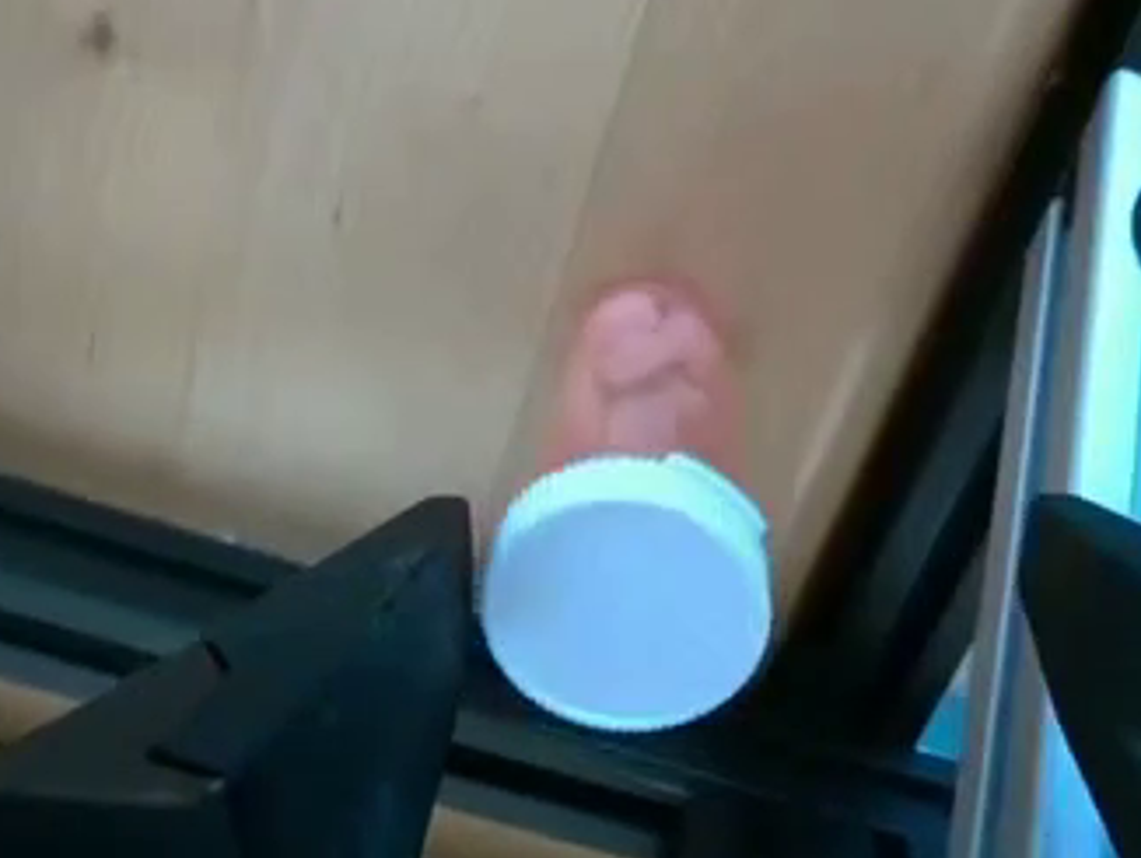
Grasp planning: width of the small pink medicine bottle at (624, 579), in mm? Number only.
22
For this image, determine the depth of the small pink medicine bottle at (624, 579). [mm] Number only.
101
